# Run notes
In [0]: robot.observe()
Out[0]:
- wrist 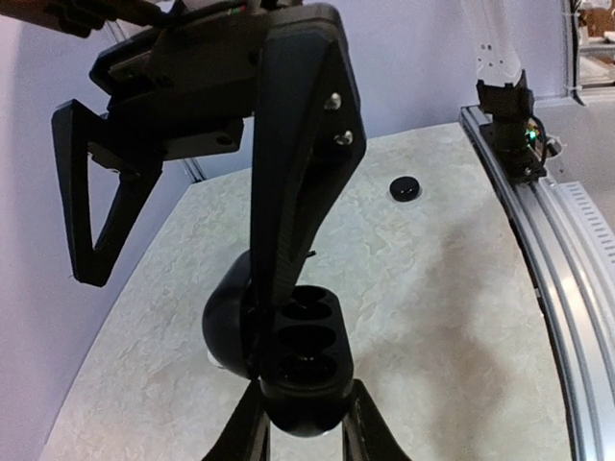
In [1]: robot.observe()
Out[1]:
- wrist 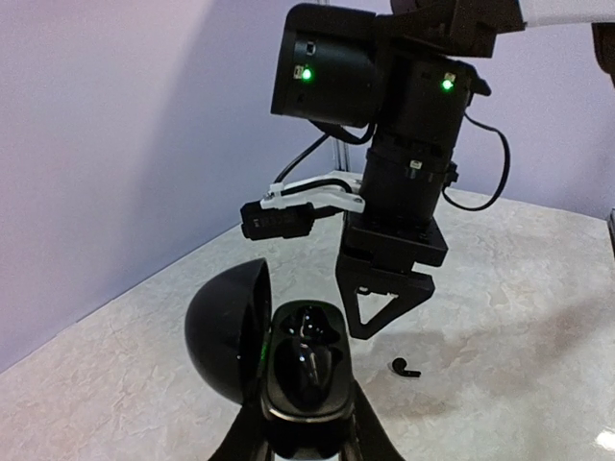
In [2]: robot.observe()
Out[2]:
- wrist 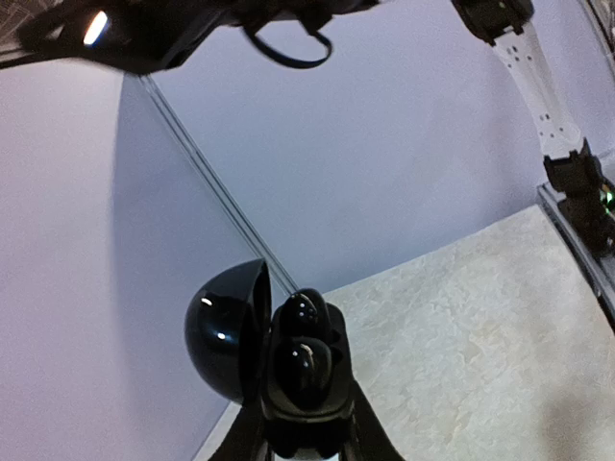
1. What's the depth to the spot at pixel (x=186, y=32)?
0.14 metres from the camera.
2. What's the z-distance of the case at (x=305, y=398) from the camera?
0.06 metres.
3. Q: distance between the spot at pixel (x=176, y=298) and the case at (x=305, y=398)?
Around 0.69 metres.
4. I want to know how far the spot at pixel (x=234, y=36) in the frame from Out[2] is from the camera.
I'd say 0.71 metres.
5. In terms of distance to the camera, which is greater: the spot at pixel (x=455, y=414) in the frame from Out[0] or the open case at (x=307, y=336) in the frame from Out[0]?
I'd go with the spot at pixel (x=455, y=414) in the frame from Out[0].
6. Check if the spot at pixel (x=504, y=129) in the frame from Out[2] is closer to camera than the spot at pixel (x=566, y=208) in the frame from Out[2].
No.
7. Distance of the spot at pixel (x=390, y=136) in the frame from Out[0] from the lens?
0.67 metres or so.
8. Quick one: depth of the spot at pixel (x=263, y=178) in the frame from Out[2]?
It's 0.86 metres away.
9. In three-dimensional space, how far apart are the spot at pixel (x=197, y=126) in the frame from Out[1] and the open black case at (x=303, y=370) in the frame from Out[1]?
Somewhere around 0.59 metres.
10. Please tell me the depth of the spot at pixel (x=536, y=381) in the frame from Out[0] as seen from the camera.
Approximately 0.23 metres.
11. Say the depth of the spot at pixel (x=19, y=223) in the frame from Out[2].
Maybe 0.45 metres.
